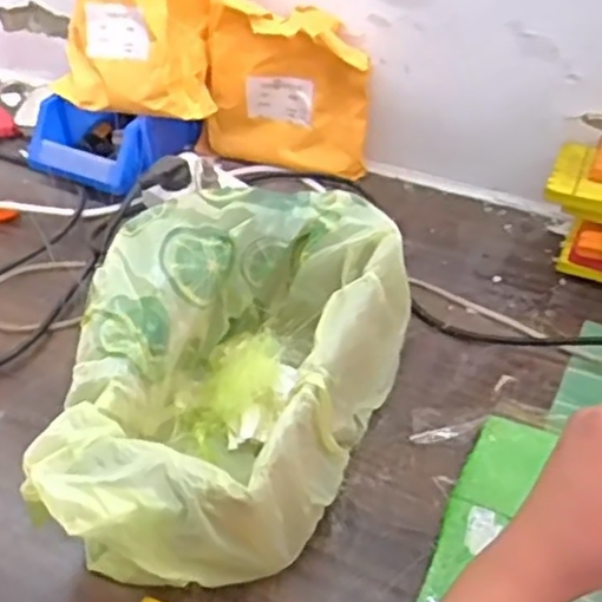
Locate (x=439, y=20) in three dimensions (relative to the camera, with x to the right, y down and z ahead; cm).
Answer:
(12.1, -24.7, 70.8)

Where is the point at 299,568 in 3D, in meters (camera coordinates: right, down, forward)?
(-0.002, 0.175, 0.515)

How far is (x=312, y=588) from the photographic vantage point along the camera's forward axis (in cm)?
50.6

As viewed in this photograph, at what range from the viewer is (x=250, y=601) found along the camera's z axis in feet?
1.634

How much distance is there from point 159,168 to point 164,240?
0.226m

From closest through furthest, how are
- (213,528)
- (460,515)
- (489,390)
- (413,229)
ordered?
1. (213,528)
2. (460,515)
3. (489,390)
4. (413,229)

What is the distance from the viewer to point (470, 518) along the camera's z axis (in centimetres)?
52.4

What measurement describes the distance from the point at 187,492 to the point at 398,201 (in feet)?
1.387

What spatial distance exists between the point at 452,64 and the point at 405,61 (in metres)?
0.048

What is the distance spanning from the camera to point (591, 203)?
650 millimetres

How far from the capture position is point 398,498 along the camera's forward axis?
55.2 centimetres

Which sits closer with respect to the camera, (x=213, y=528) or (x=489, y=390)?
(x=213, y=528)

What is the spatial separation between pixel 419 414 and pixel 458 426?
0.030m

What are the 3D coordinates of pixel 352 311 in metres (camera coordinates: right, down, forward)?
(0.034, 0.007, 0.540)

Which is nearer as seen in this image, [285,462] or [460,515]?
[285,462]

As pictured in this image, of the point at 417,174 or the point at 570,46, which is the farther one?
the point at 417,174

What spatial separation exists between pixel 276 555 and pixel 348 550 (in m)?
0.058

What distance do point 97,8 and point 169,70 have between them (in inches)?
3.65

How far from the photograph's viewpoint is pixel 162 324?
1.750 feet

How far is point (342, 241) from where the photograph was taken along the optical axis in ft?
1.909

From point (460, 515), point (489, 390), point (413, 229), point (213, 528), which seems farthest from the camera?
point (413, 229)

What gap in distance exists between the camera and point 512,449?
567 millimetres

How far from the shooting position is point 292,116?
792 millimetres
